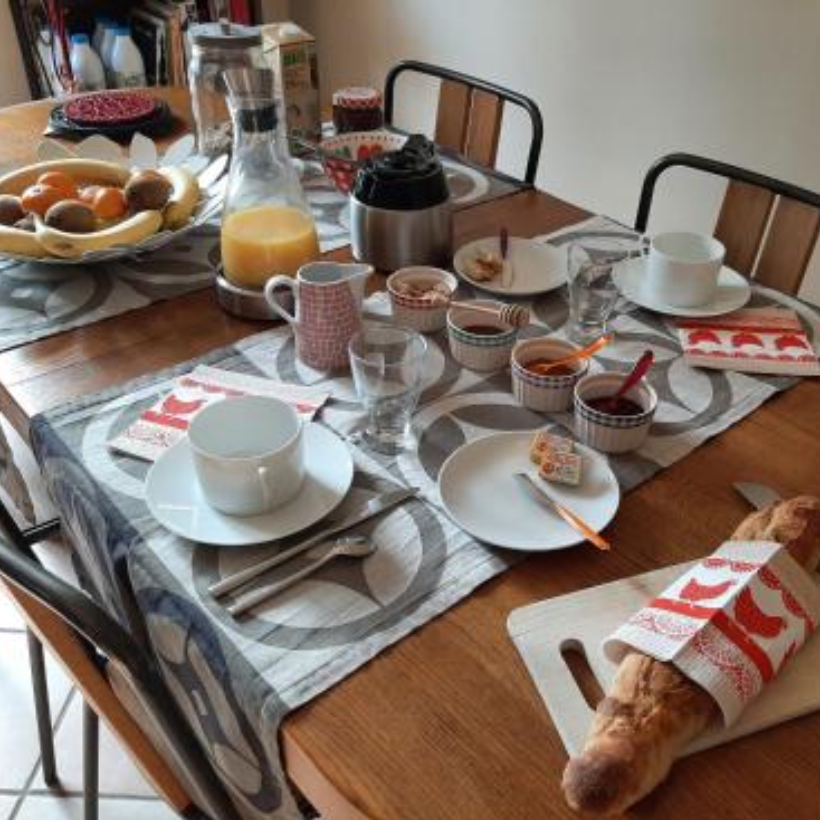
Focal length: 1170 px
| farther target (the baguette, the glass carafe) | The glass carafe |
| nearer of the baguette wrapped in napkin at (702, 651) and point (316, 445) | The baguette wrapped in napkin at (702, 651) |
| Distance (the glass carafe at (262, 193), the white plate at (258, 528)) | 544 millimeters |
| the red patterned napkin at (727, 622) compared to the white plate at (258, 528), nearer | The red patterned napkin |
| point (282, 506) z distance from camera | 1116 millimeters |
| point (447, 664) distance from lens | 985 millimeters |
| point (231, 537) distance to camera | 1073 millimeters |
| the red patterned napkin at (727, 622) ↔ the baguette wrapped in napkin at (702, 651) distance | 36 millimeters |
